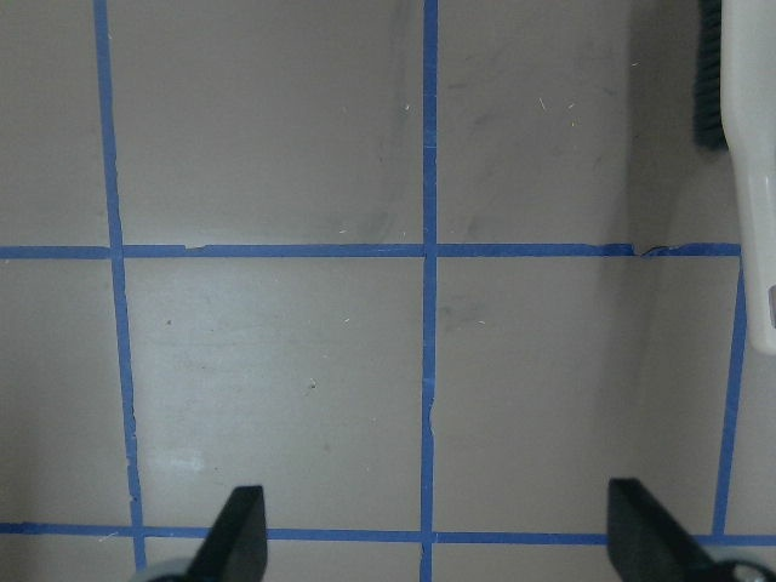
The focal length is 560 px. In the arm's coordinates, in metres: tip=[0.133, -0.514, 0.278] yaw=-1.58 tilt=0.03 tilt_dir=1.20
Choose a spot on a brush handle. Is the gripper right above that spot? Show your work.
Brush handle: pixel (747, 69)
Where the gripper would land: (420, 333)
Gap right in the picture ≈ 0.205 m
Gap up in the picture ≈ 0.175 m
Picture right, in the arm's axes = (cos(yaw), sin(yaw)) = (cos(-1.58), sin(-1.58)) = (-0.009, -1.000)
Picture up, in the arm's axes = (-sin(yaw), cos(yaw)) = (1.000, -0.009)
Move = gap right × picture right + gap up × picture up = 0.205 × (-0.009, -1.000) + 0.175 × (1.000, -0.009) = (0.173, -0.207) m
Goal = tip + move = (0.133, -0.514) + (0.173, -0.207) = (0.306, -0.721) m
Length of the move = √(0.173² + (-0.207)²) = 0.270 m
Lined up (within 0.02 m)? 0.270 ≥ 0.02, so no
